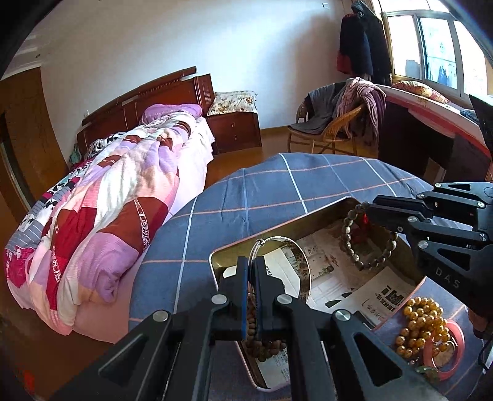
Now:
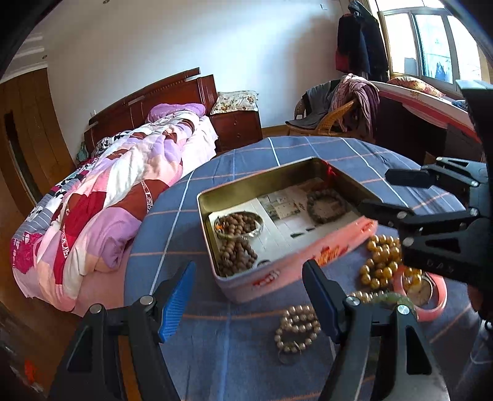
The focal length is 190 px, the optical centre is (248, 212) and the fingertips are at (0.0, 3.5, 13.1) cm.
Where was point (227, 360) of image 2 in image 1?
out of view
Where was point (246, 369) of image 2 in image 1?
out of view
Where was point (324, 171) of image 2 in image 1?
[359, 215]
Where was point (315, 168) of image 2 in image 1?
[348, 209]
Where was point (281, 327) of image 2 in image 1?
out of view
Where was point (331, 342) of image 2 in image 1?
out of view
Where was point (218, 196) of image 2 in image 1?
[234, 249]
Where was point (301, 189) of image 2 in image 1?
[331, 234]
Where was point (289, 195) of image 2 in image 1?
[318, 244]
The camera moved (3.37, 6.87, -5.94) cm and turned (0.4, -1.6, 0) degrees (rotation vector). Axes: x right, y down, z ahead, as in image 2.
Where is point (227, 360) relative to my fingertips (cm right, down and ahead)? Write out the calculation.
Same point in image 1: out of view, so can't triangulate
Depth by eye ≈ 12.2 cm
Right of the camera ≈ -1.7 cm
Down from the camera ≈ 12.2 cm
Offset = (right, down, depth) - fingertips = (-1.7, 12.2, 12.2) - (0.0, 3.5, 13.1) = (-1.7, 8.7, -0.9) cm
Is that point where the fingertips would close? no
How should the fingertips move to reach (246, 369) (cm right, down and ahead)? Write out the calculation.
Same point in image 1: out of view, so can't triangulate
Depth by eye ≈ 11.4 cm
Right of the camera ≈ -0.2 cm
Down from the camera ≈ 12.6 cm
Offset = (right, down, depth) - fingertips = (-0.2, 12.6, 11.4) - (0.0, 3.5, 13.1) = (-0.2, 9.1, -1.7) cm
Is that point where the fingertips would close? no
